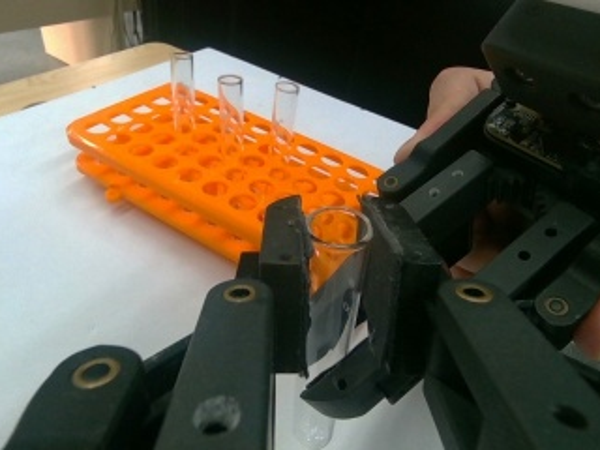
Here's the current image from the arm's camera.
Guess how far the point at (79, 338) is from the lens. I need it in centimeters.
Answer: 23.0 cm
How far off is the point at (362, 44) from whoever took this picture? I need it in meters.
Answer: 1.077 m
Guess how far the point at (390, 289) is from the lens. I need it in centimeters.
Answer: 8.1 cm
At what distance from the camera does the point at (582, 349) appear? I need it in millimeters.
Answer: 103 mm
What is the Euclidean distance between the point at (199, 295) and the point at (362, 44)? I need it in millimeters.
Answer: 993 mm
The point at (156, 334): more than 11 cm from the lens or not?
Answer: Yes
